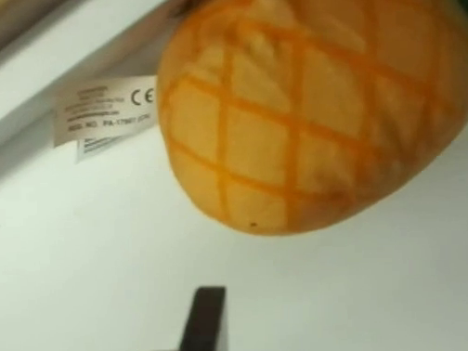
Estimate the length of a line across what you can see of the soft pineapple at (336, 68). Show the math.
True size: about 9.3 cm
Edge pixels: (169, 163), (457, 1)
Apparent size = sqrt((457 - 169)^2 + (163 - 1)^2) = 330 px
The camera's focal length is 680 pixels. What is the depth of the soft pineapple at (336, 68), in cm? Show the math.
Depth = focal length * true size / apparent size = 680 * 9.3 / 330 = 19.2 cm
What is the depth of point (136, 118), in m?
0.238
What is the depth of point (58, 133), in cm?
22.8
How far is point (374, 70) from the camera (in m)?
0.177
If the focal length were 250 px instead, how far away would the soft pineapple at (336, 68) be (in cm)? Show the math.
Depth = focal length * true size / apparent size = 250 * 9.3 / 330 = 7.0 cm
